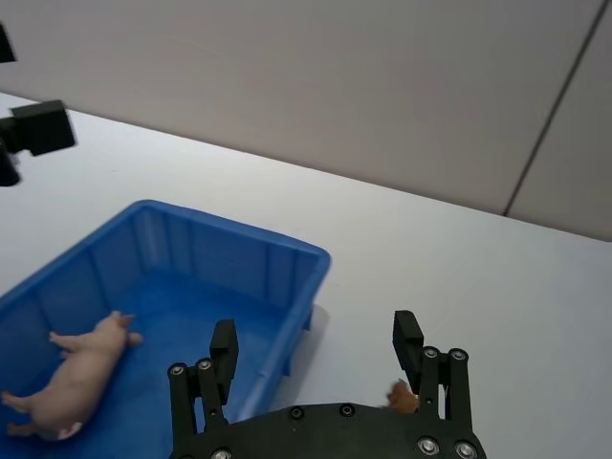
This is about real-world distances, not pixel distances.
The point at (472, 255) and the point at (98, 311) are 374 mm apart.
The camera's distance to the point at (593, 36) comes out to 374 mm.
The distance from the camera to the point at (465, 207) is 499 mm.
